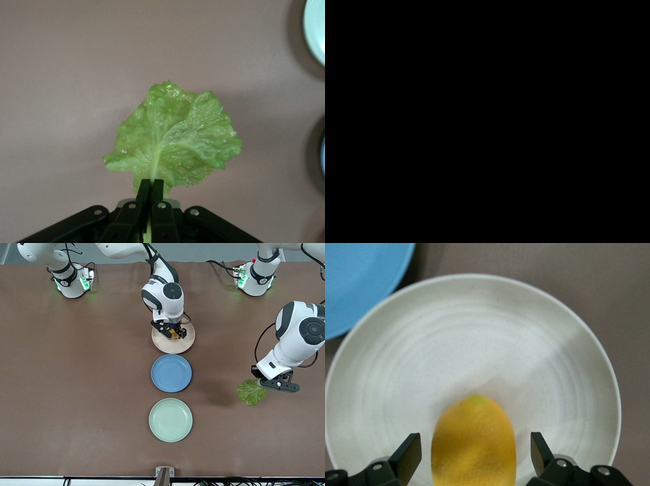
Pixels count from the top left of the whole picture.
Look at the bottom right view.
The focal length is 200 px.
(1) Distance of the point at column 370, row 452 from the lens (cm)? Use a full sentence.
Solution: Relative to the camera, the point at column 370, row 452 sits at a depth of 16.0 cm.
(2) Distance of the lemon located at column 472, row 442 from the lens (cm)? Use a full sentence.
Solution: Relative to the camera, the lemon located at column 472, row 442 sits at a depth of 12.8 cm.
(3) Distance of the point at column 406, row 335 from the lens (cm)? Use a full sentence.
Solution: Relative to the camera, the point at column 406, row 335 sits at a depth of 15.0 cm.
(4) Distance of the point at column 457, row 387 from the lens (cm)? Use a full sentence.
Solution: Relative to the camera, the point at column 457, row 387 sits at a depth of 16.1 cm.
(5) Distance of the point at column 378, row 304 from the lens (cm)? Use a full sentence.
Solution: Relative to the camera, the point at column 378, row 304 sits at a depth of 12.5 cm.
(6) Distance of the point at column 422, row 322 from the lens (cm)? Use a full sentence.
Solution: Relative to the camera, the point at column 422, row 322 sits at a depth of 14.8 cm.
